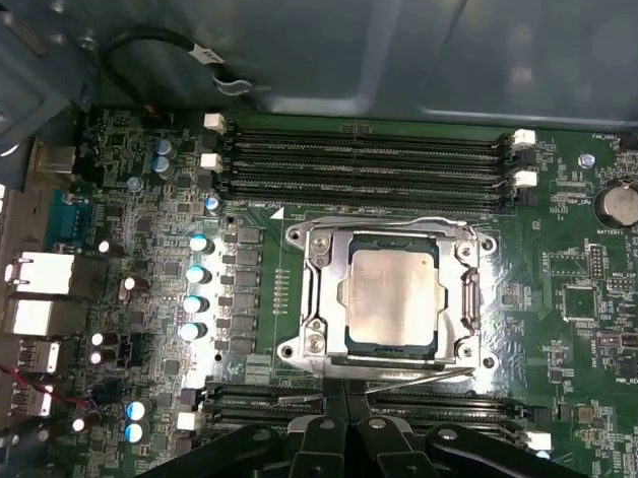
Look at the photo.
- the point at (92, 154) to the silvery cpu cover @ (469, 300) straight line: 19.8 cm
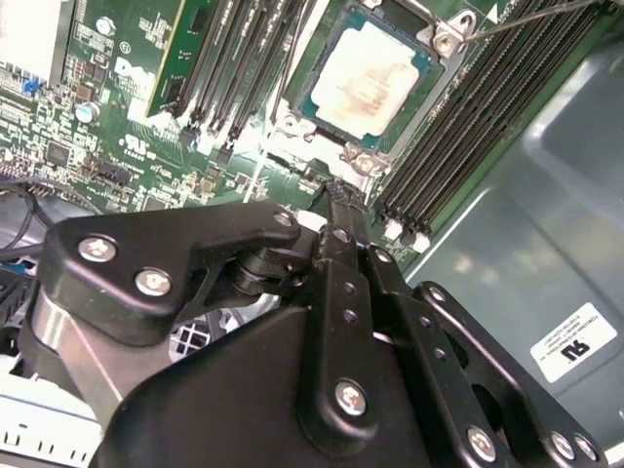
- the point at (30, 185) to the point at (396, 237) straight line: 21.7 cm
